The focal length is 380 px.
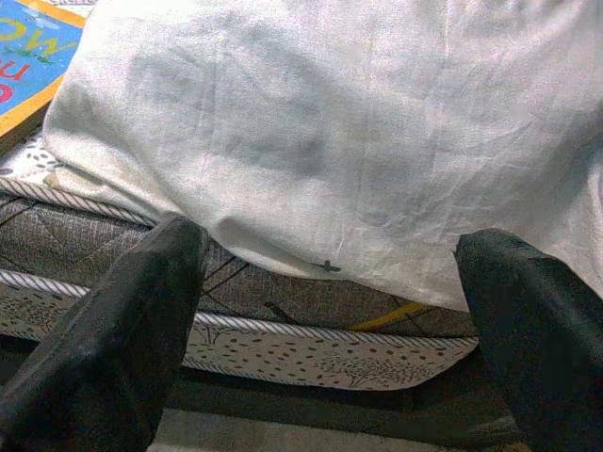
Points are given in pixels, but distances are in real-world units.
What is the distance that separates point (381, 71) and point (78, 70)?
0.514 ft

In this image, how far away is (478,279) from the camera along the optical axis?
9.2cm

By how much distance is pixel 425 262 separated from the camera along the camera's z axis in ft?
0.678

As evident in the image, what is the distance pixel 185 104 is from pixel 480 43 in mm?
142

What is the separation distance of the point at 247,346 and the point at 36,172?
0.199 m

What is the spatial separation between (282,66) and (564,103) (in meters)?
0.130

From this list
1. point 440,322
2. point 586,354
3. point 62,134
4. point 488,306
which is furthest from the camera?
point 440,322

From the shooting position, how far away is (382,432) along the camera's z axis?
56.5 centimetres

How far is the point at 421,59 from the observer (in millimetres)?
173

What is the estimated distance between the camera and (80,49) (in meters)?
0.202

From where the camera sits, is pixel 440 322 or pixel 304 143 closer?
pixel 304 143

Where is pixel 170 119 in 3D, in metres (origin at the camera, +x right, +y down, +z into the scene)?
(-0.067, -0.052, 0.196)

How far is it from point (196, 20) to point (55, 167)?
0.132 m

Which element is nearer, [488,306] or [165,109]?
[488,306]

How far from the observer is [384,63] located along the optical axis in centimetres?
17.3

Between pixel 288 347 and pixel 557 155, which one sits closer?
pixel 557 155

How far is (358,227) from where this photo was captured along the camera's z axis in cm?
20.3

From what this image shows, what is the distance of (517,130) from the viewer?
0.572 ft

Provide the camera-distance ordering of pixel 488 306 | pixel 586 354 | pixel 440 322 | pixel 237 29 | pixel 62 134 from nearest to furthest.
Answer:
pixel 586 354, pixel 488 306, pixel 237 29, pixel 62 134, pixel 440 322

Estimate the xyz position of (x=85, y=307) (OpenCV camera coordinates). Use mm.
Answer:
(-35, 14, 62)

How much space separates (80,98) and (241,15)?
0.100 meters

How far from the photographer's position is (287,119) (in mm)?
187

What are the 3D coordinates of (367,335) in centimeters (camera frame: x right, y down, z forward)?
(5.0, 8.5, 28.8)
